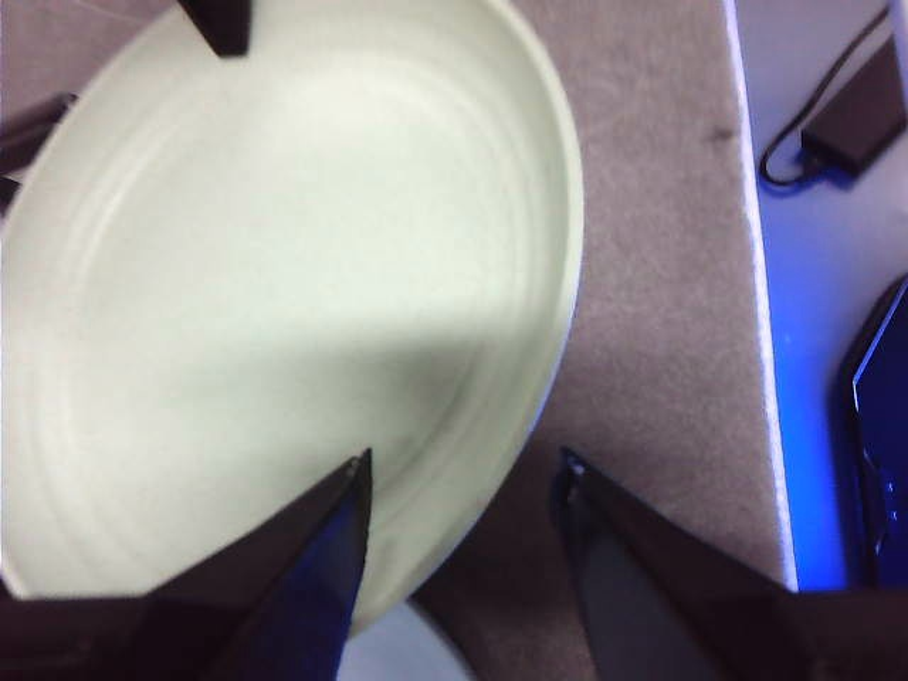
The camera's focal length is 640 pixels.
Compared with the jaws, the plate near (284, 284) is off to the left.
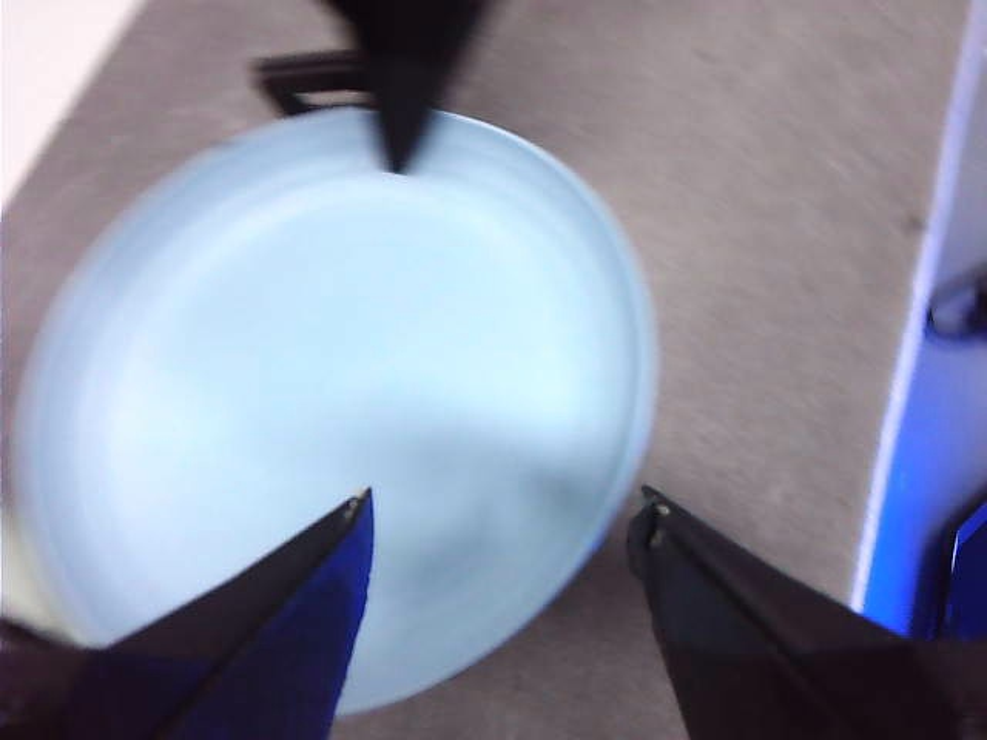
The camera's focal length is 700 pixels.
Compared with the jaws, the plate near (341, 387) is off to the left.
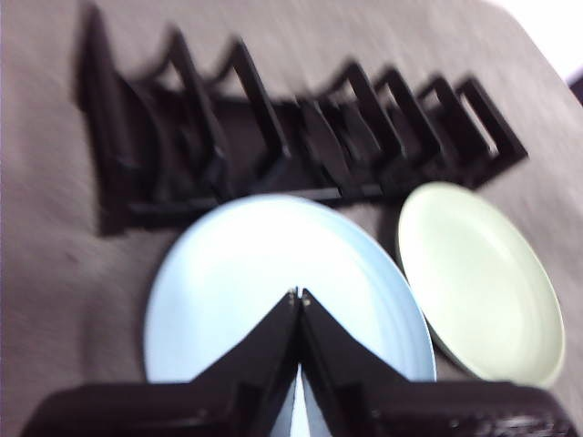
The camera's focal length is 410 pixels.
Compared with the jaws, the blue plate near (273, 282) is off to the left.
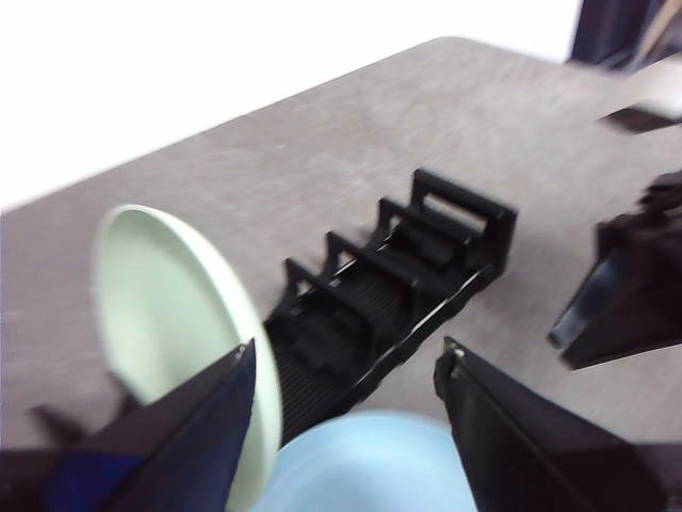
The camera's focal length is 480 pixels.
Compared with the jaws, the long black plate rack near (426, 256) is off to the right.
